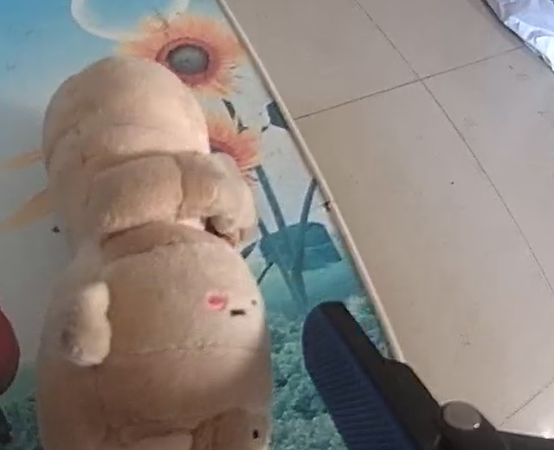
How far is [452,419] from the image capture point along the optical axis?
0.08 m

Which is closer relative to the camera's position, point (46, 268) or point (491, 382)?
point (46, 268)

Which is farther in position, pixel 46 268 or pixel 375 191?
pixel 375 191

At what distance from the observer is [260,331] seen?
10.4 centimetres

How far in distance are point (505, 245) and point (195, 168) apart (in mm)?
848

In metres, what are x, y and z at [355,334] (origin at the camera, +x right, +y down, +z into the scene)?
(0.016, 0.022, 0.104)

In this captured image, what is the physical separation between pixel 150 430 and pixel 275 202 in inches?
3.53

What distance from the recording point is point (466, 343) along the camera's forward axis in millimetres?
760

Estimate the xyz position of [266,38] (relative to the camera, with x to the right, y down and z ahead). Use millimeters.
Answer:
(-10, -345, 956)

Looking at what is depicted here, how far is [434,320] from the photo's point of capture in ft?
2.51

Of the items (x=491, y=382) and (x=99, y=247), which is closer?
(x=99, y=247)

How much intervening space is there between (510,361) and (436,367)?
139 mm

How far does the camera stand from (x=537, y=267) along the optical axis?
844 mm

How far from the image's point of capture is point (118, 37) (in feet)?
0.61

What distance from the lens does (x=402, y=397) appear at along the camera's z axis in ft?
0.28

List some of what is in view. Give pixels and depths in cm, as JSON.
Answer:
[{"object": "soft beige plush toy", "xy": [151, 311], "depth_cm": 9.2}]

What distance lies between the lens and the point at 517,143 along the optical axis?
37.79 inches

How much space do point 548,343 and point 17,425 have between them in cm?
86.1
